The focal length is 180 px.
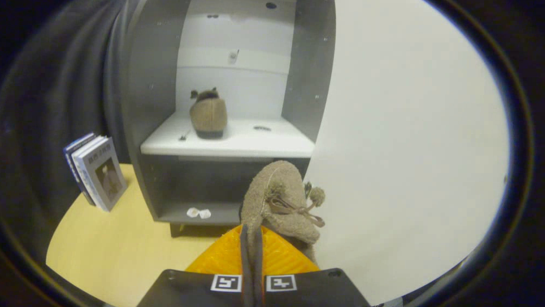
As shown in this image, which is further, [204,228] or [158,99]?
[204,228]

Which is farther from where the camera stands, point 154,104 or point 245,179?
point 245,179

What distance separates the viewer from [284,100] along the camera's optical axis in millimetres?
550

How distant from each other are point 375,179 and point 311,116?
0.232 m

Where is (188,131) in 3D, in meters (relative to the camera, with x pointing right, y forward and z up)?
(-0.171, 0.335, 0.052)

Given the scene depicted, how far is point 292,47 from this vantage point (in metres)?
0.471

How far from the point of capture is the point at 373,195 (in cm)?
20.7

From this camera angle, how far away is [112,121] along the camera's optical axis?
0.583m

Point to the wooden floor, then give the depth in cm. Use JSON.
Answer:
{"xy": [119, 250], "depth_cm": 27.0}

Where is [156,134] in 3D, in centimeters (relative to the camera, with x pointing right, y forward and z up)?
(-22.9, 29.8, 4.6)

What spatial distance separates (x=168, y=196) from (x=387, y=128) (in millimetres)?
476

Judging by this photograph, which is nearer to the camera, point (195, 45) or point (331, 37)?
point (331, 37)

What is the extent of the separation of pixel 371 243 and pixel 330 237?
0.101 metres

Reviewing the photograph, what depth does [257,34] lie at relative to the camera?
429 mm

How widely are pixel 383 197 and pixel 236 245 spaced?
18.7cm

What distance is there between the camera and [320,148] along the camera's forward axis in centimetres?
33.3

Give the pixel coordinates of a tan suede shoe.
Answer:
(281, 200)

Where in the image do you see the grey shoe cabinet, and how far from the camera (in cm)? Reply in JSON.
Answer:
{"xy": [148, 92], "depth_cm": 25.2}

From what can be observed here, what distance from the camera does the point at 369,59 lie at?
0.645 ft

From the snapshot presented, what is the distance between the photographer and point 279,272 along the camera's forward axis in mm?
76
